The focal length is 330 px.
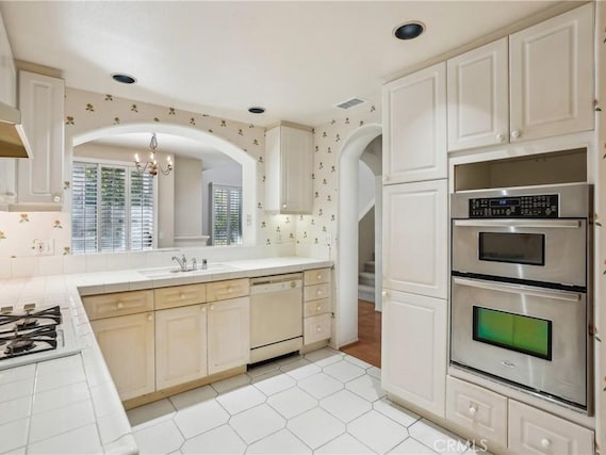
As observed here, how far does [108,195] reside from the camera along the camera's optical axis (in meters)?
5.26

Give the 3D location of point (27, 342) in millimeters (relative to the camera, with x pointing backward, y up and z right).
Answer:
(-1060, -375, -901)

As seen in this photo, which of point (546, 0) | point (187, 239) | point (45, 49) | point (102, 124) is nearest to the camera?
point (546, 0)

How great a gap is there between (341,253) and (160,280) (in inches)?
69.6

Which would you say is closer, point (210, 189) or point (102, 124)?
point (102, 124)

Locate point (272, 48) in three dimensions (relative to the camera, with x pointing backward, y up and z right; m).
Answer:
(-1.96, 1.07, -0.19)

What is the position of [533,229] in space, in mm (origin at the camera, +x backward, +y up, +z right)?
(-1649, -11, 1141)

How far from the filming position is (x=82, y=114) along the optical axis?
252cm

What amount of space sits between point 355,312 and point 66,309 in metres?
2.68

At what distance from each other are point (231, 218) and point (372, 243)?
3213mm

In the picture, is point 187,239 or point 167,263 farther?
point 187,239

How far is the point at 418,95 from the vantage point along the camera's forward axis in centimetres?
212

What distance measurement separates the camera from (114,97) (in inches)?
104

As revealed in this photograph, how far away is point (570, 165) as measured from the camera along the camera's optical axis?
1907 millimetres

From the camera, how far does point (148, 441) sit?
1940mm

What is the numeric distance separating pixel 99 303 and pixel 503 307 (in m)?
2.38

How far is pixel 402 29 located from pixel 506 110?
2.31 feet

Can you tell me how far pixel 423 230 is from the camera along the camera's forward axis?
83.0 inches

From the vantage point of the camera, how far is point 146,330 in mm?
2259

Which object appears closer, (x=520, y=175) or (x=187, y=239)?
(x=520, y=175)

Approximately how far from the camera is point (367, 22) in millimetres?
1721

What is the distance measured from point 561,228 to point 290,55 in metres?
1.75

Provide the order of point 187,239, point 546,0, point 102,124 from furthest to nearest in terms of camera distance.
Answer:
1. point 187,239
2. point 102,124
3. point 546,0
